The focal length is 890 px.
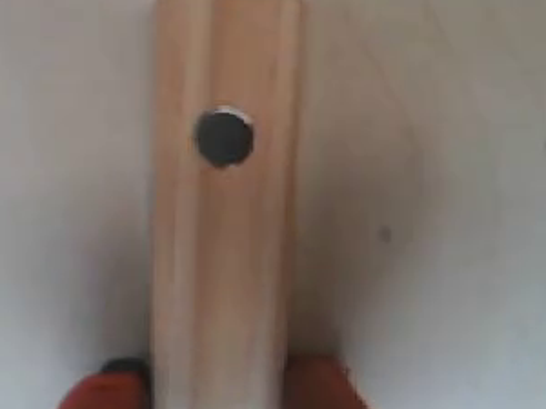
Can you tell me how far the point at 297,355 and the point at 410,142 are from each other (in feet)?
0.106

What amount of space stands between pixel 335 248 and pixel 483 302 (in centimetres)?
2.1

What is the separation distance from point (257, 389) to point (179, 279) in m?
0.017

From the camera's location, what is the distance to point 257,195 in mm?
104

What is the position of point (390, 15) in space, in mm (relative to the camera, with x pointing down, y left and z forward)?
(-24, -15, 113)

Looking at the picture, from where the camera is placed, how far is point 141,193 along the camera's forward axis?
117mm

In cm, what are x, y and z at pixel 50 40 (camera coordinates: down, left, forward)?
(-2.1, 2.8, 11.2)

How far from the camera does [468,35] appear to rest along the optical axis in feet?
0.372

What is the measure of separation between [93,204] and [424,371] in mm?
50

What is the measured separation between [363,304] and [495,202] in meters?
0.022

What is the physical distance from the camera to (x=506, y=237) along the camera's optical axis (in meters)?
0.120

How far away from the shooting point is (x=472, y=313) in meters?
0.122

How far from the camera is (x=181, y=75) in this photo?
10.1 cm

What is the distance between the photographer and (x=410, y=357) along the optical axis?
4.86 inches

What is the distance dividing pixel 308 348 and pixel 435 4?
0.048 m

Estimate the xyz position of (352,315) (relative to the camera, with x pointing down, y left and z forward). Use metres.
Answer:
(0.015, -0.011, 0.122)

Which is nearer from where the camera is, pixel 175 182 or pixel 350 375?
pixel 175 182

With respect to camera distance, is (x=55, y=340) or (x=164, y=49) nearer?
(x=164, y=49)

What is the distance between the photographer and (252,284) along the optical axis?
10.7cm

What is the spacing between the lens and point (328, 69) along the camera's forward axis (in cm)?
11.4
